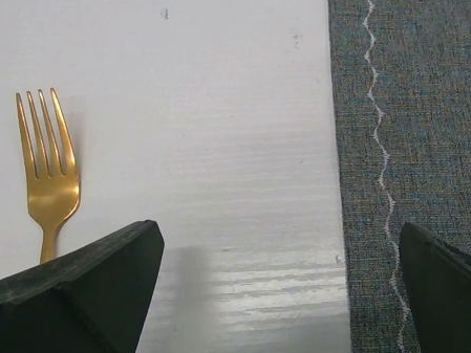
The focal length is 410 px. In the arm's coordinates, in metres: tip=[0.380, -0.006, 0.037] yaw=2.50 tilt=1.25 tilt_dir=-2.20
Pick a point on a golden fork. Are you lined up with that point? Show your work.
Golden fork: at (54, 193)
Where the gripper would land, going straight down: (283, 250)
Error right in the picture ≈ -0.111 m
Error up in the picture ≈ 0.026 m
Picture right, in the arm's axes = (cos(yaw), sin(yaw)) = (cos(2.50), sin(2.50)) = (-0.801, 0.598)
Picture up, in the arm's axes = (-sin(yaw), cos(yaw)) = (-0.598, -0.801)
Move = error right * picture right + error up * picture up = -0.111 * (-0.801, 0.598) + 0.026 * (-0.598, -0.801) = (0.073, -0.087) m
Goal = tip + move = (0.380, -0.006) + (0.073, -0.087) = (0.453, -0.093) m
Distance to move = sqrt(0.073^2 + (-0.087)^2) = 0.114 m
Lined up (within 0.02 m)? 0.114 >= 0.02, so no
